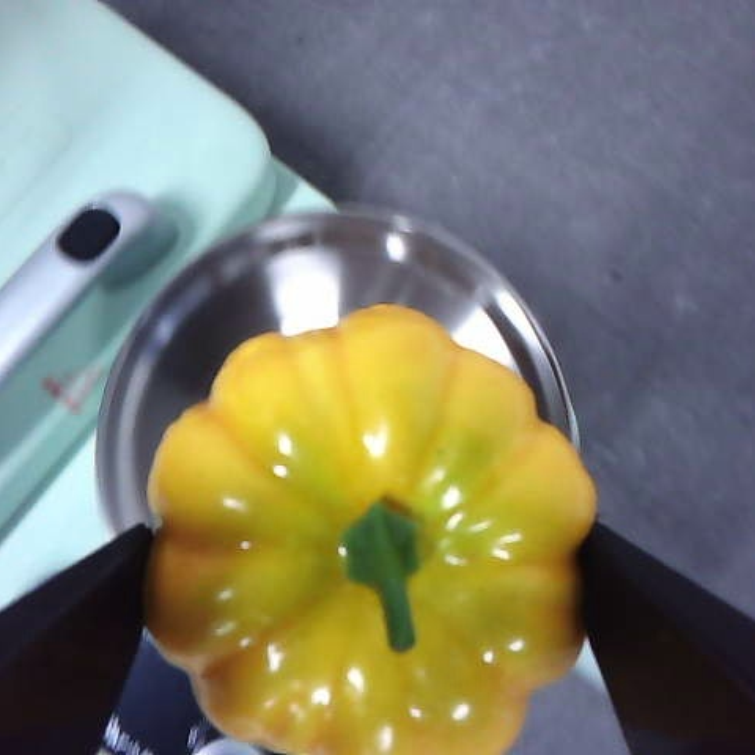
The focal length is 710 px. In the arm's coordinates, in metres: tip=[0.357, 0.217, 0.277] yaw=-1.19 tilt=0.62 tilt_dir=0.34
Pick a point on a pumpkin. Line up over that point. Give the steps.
Pumpkin: pixel (371, 526)
Spot straight below the gripper: (367, 545)
Error right in the image ≈ -0.001 m
Error up in the image ≈ 0.003 m
Image right, in the arm's axes = (cos(yaw), sin(yaw)) = (cos(-1.19), sin(-1.19)) = (0.372, -0.928)
Image up, in the arm's axes = (-sin(yaw), cos(yaw)) = (0.928, 0.372)
Move = error right × image right + error up × image up = -0.001 × (0.372, -0.928) + 0.003 × (0.928, 0.372) = (0.002, 0.002) m
New position = tip + move = (0.357, 0.217) + (0.002, 0.002) = (0.359, 0.219) m
Length of the move = √(0.002² + 0.002²) = 0.003 m
Lined up before the move (within 0.02 m)? 0.003 < 0.02, so yes
